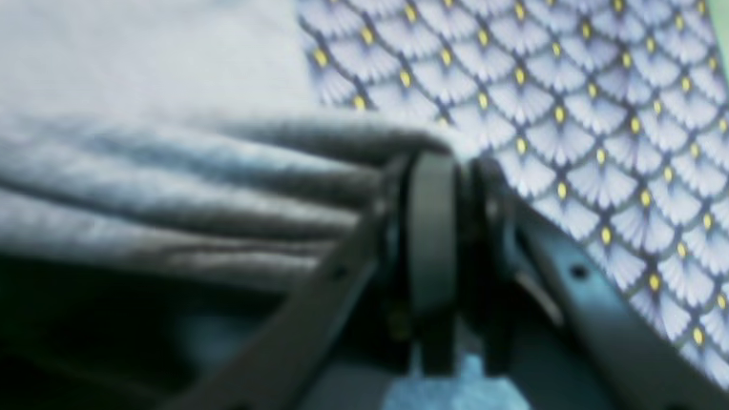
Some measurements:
Q1. distance from point (593, 111) to point (632, 351), in cm?
A1. 21.8 centimetres.

Q2. Could you work out the distance between point (288, 21) and point (706, 194), in cm?
A2. 21.5 centimetres.

Q3. What is the depth value of point (612, 7), in cm?
A3. 28.1 centimetres.

